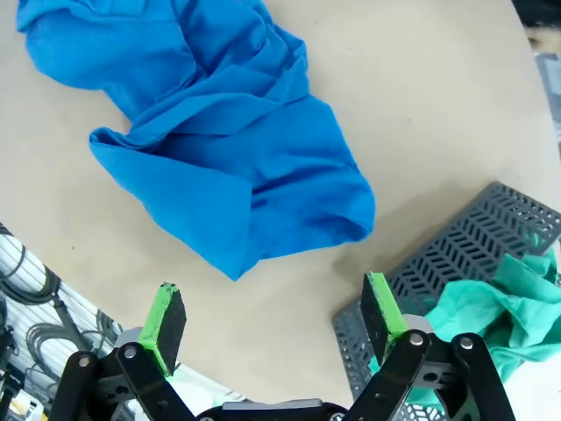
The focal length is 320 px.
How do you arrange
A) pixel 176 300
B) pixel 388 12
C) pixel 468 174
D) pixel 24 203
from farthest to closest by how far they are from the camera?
pixel 468 174, pixel 24 203, pixel 388 12, pixel 176 300

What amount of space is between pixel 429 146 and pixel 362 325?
0.20 m

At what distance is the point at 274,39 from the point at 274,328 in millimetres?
309

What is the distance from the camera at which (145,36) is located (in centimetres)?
17.1

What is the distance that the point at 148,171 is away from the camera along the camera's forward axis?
0.580 feet

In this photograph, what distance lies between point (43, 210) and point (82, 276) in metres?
0.09

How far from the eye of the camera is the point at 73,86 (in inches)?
7.36

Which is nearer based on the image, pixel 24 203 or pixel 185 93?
pixel 185 93

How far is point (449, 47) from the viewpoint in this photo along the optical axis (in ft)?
0.81

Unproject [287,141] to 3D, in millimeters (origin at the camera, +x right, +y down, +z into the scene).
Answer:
(6, -57, 232)

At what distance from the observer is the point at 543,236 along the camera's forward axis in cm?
22.6

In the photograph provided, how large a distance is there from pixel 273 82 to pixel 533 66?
12.82 inches

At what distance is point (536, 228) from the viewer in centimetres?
23.8

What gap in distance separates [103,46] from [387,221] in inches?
11.91

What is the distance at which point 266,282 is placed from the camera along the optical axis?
13.24 inches

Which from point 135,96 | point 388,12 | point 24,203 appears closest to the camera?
point 135,96

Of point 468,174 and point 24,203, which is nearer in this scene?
point 24,203

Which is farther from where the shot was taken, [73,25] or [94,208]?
[94,208]

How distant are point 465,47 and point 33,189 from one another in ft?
1.49

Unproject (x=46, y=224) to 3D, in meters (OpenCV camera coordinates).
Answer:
(-0.242, 0.006, 0.268)

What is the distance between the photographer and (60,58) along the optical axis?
165mm

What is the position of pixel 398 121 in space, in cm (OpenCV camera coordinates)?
(11.1, -9.0, 27.5)

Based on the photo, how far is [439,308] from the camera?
8.28 inches
